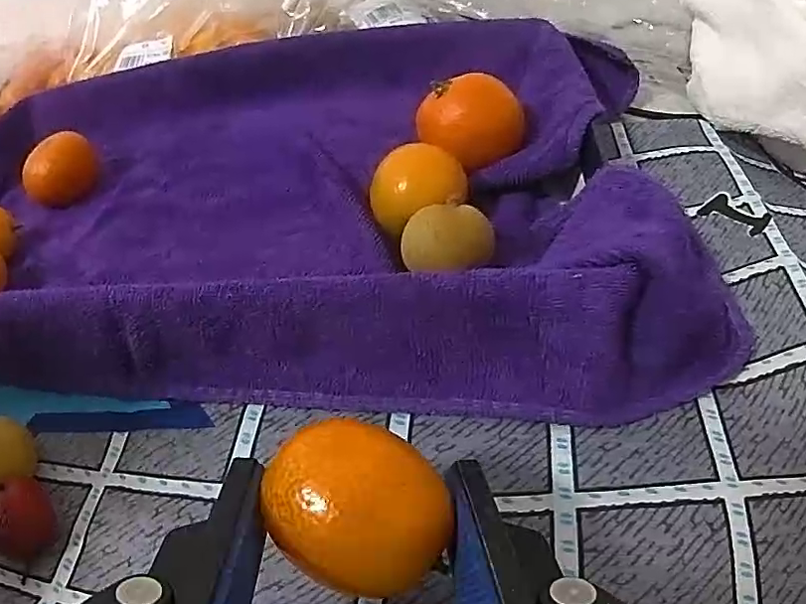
Looking at the image, the pale yellow fruit located at (444, 239) is positioned relative to the white cloth located at (792, 60) in this vertical direction: down.
direction to move the purple towel located at (224, 261) to reach the round orange located at (356, 508), left or right: right
the purple towel located at (224, 261) is the destination; in depth from the camera, the round orange located at (356, 508) goes farther
Left/right direction to push the white cloth located at (792, 60) to the smaller mandarin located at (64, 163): left.
toward the pale yellow fruit located at (444, 239), the camera-relative depth direction for the smaller mandarin: closer
In this shot, the vertical image direction of the round orange located at (356, 508) with respect to the purple towel located at (224, 261) is down.
